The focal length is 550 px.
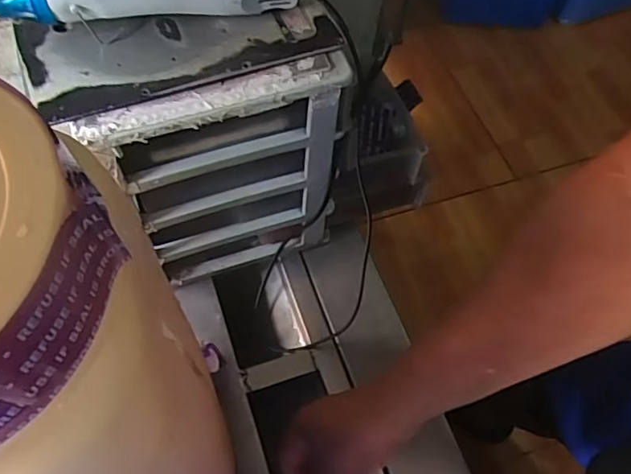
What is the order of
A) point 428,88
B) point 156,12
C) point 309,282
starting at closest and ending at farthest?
1. point 156,12
2. point 309,282
3. point 428,88

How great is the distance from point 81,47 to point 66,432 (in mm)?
345

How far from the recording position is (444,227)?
141.3 cm

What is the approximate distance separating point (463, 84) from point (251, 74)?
1.434m

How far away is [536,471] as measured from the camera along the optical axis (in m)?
1.135

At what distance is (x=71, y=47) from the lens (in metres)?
0.422

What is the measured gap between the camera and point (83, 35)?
0.426m

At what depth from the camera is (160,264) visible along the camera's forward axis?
1.779 ft

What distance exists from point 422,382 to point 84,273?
25.7 centimetres

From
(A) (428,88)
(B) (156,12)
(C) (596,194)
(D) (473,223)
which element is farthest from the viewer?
(A) (428,88)

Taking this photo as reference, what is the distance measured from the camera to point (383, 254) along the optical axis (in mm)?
1395

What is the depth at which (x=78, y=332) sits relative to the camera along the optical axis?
0.161 metres

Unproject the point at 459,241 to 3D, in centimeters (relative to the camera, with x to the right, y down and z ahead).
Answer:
(36.6, 1.0, 140.1)

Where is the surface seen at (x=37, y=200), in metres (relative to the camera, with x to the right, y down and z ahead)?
(-0.076, -0.010, 0.148)

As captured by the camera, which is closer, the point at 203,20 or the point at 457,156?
the point at 203,20

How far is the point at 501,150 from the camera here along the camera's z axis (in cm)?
152.7

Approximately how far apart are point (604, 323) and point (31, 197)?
31.2 centimetres

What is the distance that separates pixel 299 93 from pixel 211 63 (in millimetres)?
72

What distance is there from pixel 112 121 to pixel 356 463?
299 mm

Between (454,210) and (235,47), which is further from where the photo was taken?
(454,210)

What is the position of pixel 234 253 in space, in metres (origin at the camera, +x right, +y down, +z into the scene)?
(-0.090, 0.019, 0.608)

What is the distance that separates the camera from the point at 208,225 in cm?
54.6

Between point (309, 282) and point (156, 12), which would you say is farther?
point (309, 282)
